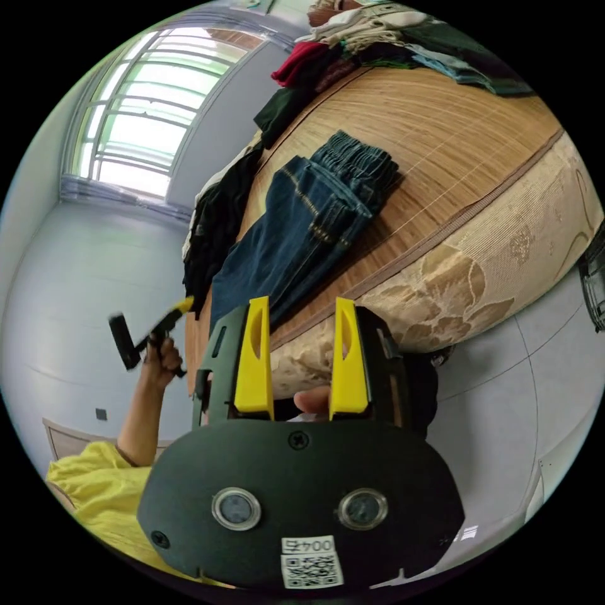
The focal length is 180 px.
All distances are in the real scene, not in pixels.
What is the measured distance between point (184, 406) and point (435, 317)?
70.21 inches

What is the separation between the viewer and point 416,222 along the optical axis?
0.161m

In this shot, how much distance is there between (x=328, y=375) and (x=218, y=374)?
8.61 inches

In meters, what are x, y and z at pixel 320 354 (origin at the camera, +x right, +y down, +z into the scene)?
(0.028, 0.064, 0.234)

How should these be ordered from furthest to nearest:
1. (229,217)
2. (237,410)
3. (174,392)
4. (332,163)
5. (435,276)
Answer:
(174,392), (229,217), (332,163), (435,276), (237,410)

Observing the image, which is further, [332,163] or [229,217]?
[229,217]

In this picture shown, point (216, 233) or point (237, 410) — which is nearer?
point (237, 410)

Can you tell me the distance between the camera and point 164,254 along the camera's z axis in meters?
1.657

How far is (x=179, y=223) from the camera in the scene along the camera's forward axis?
6.056ft

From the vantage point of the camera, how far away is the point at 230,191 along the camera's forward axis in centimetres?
57.8

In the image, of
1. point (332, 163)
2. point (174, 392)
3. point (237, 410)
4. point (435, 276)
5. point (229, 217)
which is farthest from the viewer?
point (174, 392)

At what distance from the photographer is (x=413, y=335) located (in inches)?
6.91

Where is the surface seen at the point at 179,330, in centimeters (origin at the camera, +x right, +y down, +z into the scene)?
(-118.7, 22.9, 148.9)

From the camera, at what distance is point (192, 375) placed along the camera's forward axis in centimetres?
81.9

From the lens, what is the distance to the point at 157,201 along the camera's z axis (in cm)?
150.9

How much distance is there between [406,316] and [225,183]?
0.772 meters

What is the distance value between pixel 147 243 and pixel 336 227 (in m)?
2.398

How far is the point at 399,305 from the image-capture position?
0.563ft

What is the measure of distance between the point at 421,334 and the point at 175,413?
1767 millimetres

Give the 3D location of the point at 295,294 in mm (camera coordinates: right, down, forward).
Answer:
(-6, -19, 261)

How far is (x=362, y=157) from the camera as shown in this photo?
6.88 inches

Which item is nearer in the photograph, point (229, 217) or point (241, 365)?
point (241, 365)

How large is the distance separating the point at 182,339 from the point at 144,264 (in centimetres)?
97.2
